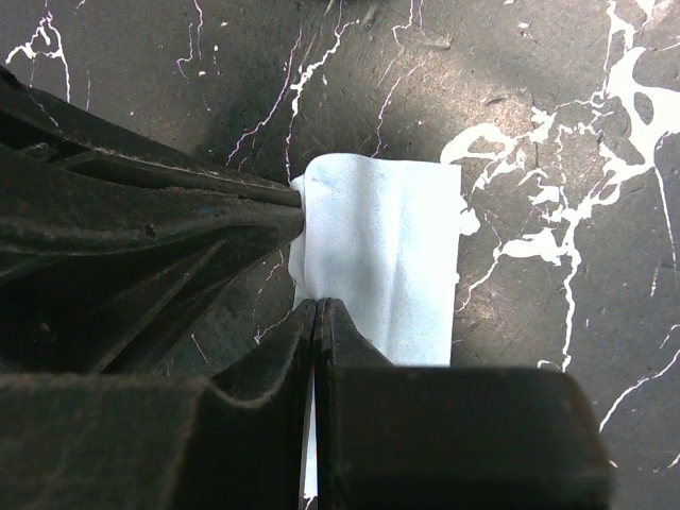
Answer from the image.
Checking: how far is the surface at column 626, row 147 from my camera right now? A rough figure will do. 0.13 metres
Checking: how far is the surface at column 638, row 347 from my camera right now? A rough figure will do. 0.14 metres
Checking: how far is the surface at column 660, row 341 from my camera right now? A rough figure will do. 0.14 metres
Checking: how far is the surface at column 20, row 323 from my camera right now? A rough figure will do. 0.08 metres
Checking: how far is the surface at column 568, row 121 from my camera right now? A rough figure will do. 0.13 metres
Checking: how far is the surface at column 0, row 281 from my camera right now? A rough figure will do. 0.06 metres
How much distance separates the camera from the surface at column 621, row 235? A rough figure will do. 0.13 metres
